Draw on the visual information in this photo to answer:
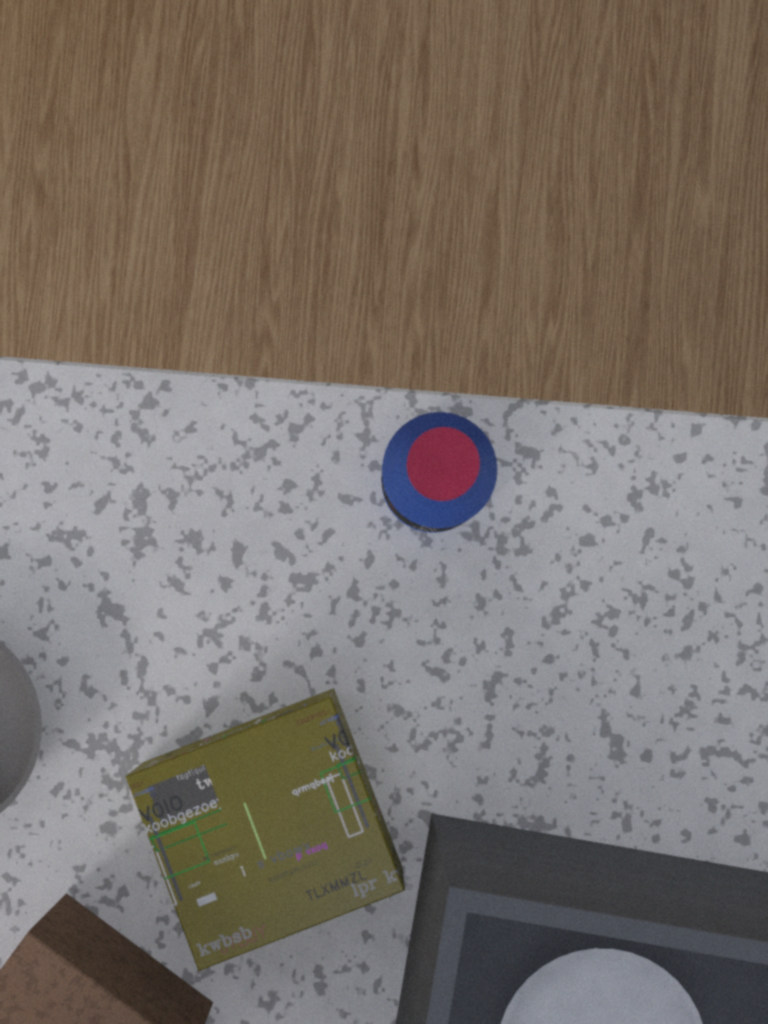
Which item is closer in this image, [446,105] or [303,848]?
[303,848]

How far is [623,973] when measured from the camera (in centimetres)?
68.9

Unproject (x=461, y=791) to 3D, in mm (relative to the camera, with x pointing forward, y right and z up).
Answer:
(705, 37, -135)

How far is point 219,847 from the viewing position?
65.1 cm

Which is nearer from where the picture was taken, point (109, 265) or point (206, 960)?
point (206, 960)

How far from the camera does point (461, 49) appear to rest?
1.369 m

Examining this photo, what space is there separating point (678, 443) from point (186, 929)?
326mm

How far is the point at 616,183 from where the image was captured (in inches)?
53.69

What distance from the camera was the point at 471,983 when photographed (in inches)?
27.48

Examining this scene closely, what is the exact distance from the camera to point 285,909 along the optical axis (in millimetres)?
650

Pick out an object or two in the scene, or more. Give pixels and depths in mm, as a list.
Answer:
- bottle [438,472]: 603 mm

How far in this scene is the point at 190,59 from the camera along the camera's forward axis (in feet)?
4.483

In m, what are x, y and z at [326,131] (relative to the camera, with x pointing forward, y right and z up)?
(1.364, -0.054, 0.356)

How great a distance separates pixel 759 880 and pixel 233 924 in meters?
0.242

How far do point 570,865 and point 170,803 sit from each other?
0.179 meters

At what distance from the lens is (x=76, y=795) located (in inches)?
27.71

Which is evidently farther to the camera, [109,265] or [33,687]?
[109,265]
